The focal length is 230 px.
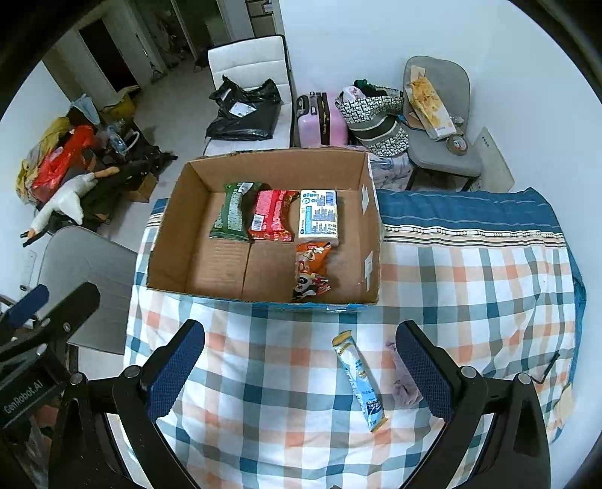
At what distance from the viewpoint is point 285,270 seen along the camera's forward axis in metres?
0.391

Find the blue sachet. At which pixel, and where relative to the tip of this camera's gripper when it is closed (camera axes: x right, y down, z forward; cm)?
(360, 380), offset (8.8, 14.6, 16.6)

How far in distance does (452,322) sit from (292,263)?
301mm

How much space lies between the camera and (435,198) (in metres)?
0.417

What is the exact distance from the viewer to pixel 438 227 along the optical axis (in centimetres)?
38.7

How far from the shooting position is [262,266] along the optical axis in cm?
39.8

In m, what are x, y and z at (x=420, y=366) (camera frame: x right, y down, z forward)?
(0.049, 0.045, 0.077)

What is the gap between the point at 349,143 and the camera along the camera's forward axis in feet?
3.305

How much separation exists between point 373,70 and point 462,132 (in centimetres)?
54.9

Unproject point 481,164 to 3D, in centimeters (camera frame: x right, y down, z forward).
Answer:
(86.4, -43.3, 78.7)

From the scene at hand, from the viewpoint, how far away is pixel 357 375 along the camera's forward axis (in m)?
0.299

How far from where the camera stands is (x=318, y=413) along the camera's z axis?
0.978 ft

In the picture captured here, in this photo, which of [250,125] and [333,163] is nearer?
[333,163]

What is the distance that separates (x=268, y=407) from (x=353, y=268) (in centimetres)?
26.8

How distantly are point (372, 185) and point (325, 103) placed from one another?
853 mm

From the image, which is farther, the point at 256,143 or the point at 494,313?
the point at 256,143

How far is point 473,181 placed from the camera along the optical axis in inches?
34.65

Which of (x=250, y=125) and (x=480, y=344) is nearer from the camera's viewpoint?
(x=480, y=344)
